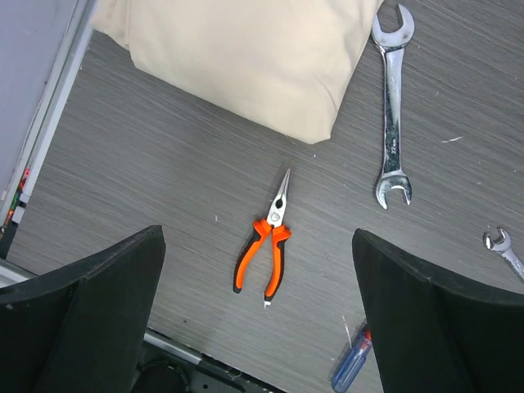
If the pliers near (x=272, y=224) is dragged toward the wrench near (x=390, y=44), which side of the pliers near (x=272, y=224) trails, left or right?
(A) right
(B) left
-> (B) left
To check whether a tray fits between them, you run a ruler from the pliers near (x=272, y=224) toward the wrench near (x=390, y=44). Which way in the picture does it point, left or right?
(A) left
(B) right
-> (B) right
